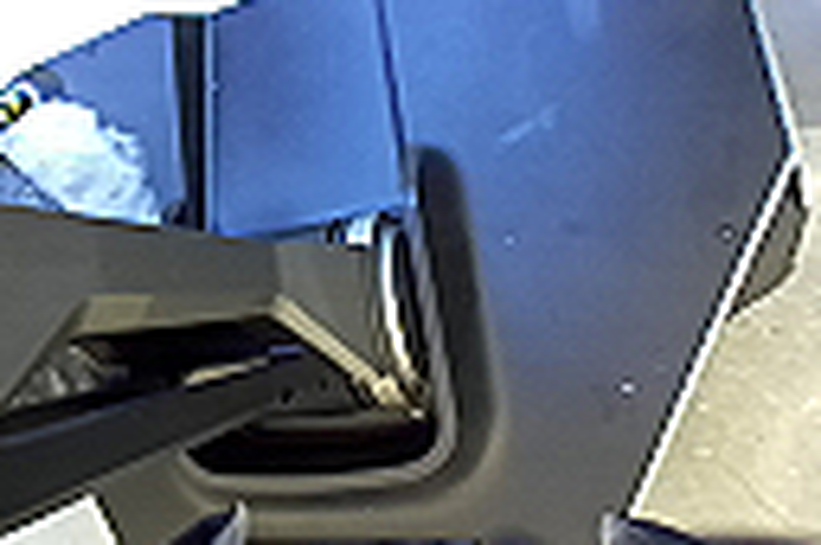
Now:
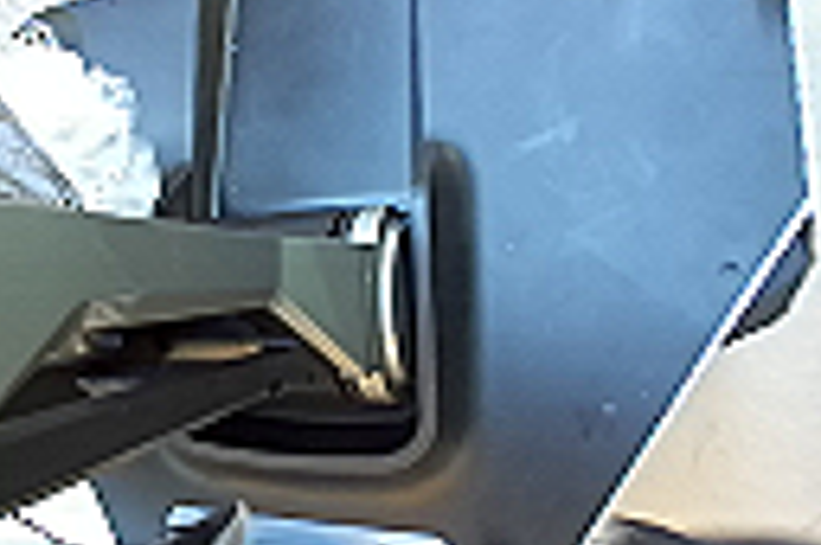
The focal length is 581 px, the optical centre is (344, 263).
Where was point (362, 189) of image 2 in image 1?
[354, 200]
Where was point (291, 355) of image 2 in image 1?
[301, 362]
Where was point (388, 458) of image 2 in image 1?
[413, 464]
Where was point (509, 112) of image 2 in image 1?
[488, 107]
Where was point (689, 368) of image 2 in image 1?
[701, 334]
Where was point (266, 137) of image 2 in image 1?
[253, 165]
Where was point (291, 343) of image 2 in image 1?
[299, 349]
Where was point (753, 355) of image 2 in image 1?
[764, 326]
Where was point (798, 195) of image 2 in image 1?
[780, 150]
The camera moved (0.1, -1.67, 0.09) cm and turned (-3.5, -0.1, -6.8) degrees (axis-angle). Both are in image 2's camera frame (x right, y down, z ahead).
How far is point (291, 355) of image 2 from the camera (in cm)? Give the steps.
Match in image 1: (301, 362)
Lens distortion: small
With the camera's turn undone = (301, 362) rotated by (3.5, 0.1, 6.8) degrees = (293, 320)
Shift in y = 320 − 355 = -35 px
Pixels from centre = 320 − 263 = 57 px
Depth = (focal length × move down − pixels from centre × move ahead) ÷ shift = (581 × (-1.67) − 57 × 0.09) ÷ (-35) = (-970.27 − 5.13) ÷ (-35) = -975.4 ÷ (-35) = 27.9 cm
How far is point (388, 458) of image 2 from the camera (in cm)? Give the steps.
Match in image 1: (413, 464)
Lens distortion: small
With the camera's turn undone = (413, 464) rotated by (3.5, 0.1, 6.8) degrees = (391, 432)
Shift in y = 432 − 458 = -26 px
Pixels from centre = 432 − 263 = 169 px
Depth = (focal length × move down − pixels from centre × move ahead) ÷ shift = (581 × (-1.67) − 169 × 0.09) ÷ (-26) = (-970.27 − 15.21) ÷ (-26) = -985.48 ÷ (-26) = 37.9 cm
